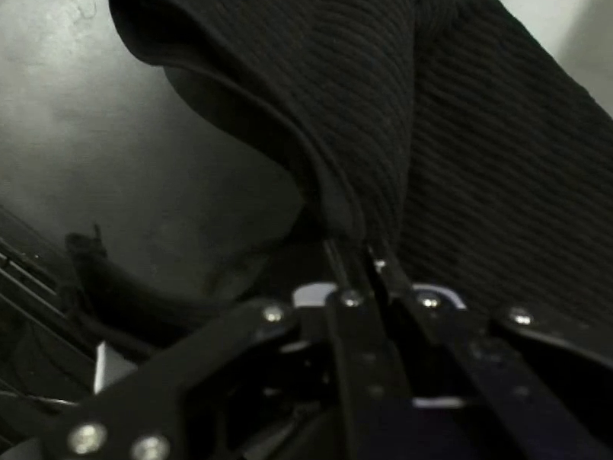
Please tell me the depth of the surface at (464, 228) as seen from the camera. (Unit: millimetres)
about 385 mm
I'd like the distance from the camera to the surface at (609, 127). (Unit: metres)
about 0.395 m
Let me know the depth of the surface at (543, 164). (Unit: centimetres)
about 38.3 cm
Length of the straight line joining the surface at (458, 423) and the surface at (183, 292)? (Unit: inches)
about 11.8 in
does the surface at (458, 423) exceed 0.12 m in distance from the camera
nope
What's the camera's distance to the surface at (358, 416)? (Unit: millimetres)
about 84 mm
